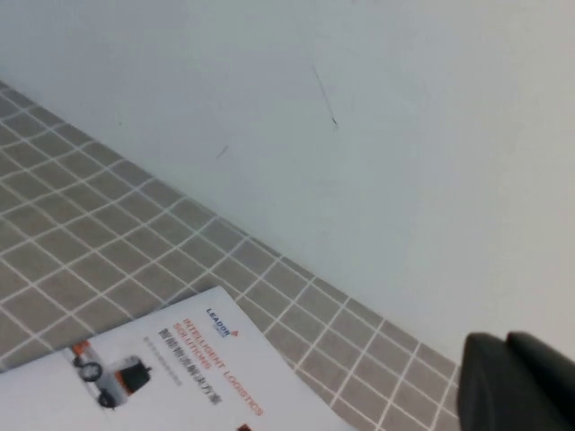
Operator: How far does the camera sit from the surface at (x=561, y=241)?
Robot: 48.7 cm or so.
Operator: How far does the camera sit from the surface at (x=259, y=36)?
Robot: 52.1 cm or so.
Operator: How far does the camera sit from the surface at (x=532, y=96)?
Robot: 43.7 cm or so.
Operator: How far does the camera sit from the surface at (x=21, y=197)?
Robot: 56.1 cm or so.
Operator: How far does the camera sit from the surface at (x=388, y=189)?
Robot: 54.0 cm or so.
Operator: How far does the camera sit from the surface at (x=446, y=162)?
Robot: 49.8 cm or so.
